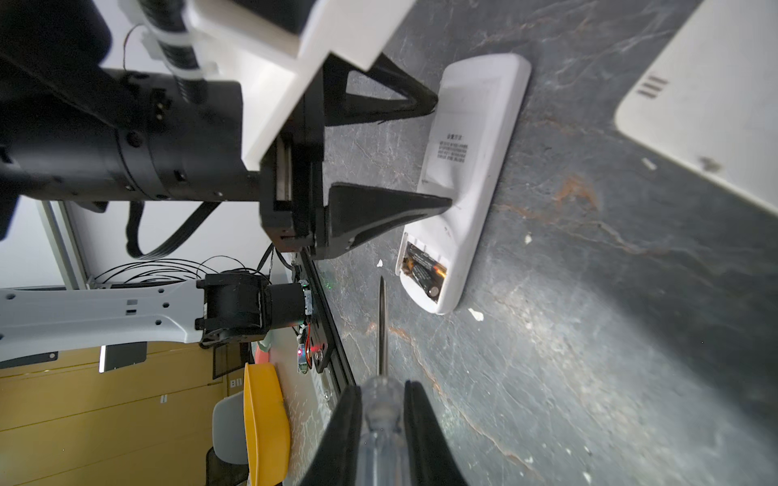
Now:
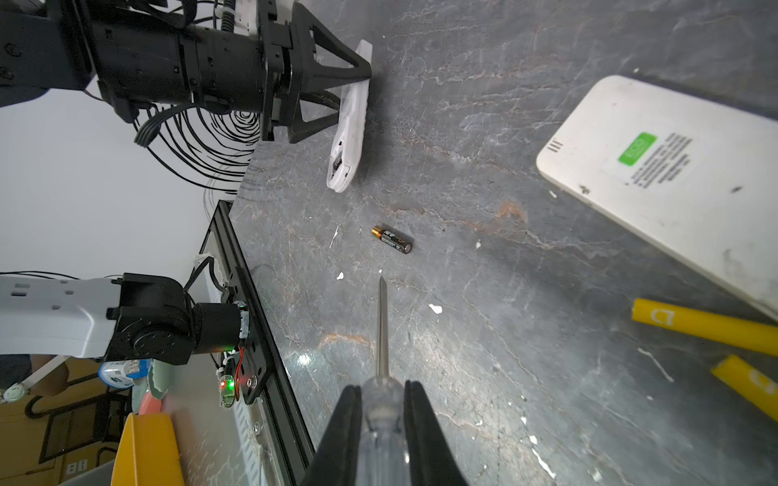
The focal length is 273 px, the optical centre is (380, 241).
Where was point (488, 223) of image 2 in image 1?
[541, 210]
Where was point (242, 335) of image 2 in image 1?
[307, 312]
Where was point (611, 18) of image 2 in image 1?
out of view
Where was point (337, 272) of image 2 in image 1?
[376, 259]
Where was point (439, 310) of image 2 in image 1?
[480, 317]
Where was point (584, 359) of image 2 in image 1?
[691, 428]
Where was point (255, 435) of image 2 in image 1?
[326, 401]
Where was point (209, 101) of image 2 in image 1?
moved
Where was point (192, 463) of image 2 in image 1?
[291, 407]
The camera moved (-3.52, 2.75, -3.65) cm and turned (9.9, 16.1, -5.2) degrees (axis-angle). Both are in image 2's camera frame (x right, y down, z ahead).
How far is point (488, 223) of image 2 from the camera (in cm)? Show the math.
In image 1: (541, 210)
Lens distortion: small
Corrected for the turn = (541, 210) rotated by (-9.9, -16.1, 5.2) degrees = (450, 268)
Shift in y = 268 − 223 = 45 px
Pixels from centre = 268 − 241 = 27 px
Depth = (focal length × move down − pixels from centre × move ahead) / shift = (273 × 2.75 − 27 × (-3.65)) / 45 = (750.75 − (-98.55)) / 45 = 849.3 / 45 = 18.9 cm
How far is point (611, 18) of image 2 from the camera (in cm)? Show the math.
In image 1: out of view, so can't triangulate
Estimated depth ≈ 16.0 cm
